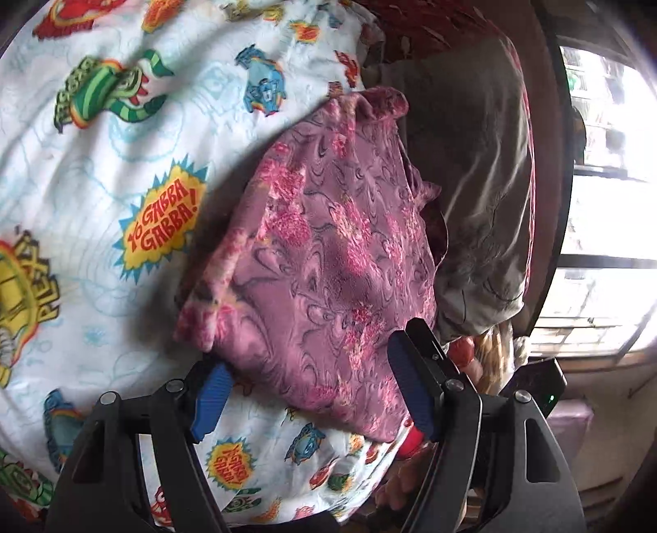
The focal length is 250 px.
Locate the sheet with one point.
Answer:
[103,164]

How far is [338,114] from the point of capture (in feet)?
0.573

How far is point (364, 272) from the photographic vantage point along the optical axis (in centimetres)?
20.0

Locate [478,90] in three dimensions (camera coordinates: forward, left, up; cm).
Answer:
(26.6, -25.5, 28.8)

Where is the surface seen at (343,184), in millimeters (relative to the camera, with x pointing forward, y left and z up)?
(184, -19, 65)

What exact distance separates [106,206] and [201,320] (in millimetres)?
62

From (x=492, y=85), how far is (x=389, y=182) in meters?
0.298

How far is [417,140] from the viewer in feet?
1.123

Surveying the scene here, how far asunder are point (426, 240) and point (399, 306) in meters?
0.154

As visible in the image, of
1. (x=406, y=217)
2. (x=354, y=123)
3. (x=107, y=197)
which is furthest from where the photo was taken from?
(x=406, y=217)

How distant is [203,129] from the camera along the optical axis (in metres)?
0.101

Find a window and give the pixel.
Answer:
(608,205)

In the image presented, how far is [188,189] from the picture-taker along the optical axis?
0.102 m

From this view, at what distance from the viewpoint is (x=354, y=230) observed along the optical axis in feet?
0.639

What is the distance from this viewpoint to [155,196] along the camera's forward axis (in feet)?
0.295

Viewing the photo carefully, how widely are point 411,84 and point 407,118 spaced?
6.0cm

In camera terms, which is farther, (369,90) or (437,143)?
(437,143)

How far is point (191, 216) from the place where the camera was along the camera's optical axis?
0.107m

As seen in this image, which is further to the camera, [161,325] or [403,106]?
[403,106]
